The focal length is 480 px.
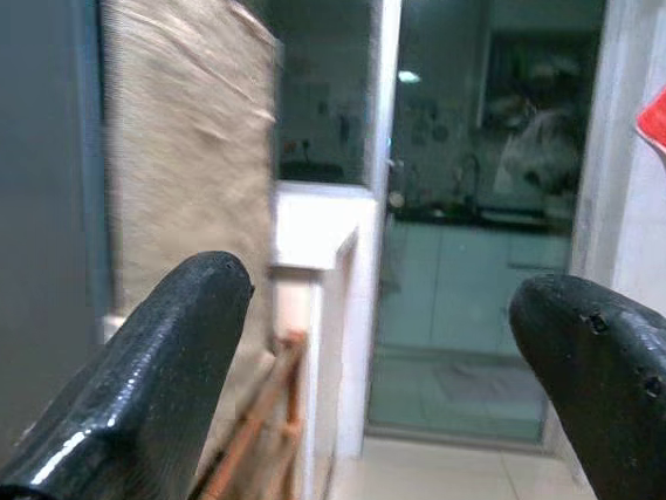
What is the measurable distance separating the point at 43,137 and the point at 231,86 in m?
0.185

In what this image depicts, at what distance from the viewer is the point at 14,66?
30.5 cm

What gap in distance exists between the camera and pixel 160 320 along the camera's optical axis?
2.72 inches

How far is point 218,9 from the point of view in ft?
1.338

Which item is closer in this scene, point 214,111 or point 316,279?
point 214,111

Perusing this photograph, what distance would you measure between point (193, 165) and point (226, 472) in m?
0.290

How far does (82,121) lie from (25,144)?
0.042 meters

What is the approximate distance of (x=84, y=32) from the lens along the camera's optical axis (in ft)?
0.979

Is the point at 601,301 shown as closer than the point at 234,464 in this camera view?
Yes

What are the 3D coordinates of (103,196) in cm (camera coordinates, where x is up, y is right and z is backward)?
(3.6, -15.1, -31.7)

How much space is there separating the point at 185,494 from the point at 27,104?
319 millimetres

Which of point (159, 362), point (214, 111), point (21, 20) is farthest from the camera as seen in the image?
point (214, 111)

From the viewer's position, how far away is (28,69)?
30.4 cm

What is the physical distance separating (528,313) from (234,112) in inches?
16.59

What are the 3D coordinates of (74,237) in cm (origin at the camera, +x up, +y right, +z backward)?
(0.9, -17.2, -32.0)

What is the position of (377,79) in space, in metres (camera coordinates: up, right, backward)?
(0.413, 0.105, -1.147)

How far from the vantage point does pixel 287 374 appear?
0.766 meters

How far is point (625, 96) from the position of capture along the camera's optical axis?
44.08 inches

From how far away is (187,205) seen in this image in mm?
373

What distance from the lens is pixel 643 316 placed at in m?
0.070

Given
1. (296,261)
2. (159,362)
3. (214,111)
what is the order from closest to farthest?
(159,362), (214,111), (296,261)

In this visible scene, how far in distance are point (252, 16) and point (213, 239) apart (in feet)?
0.766

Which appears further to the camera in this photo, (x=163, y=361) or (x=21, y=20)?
(x=21, y=20)
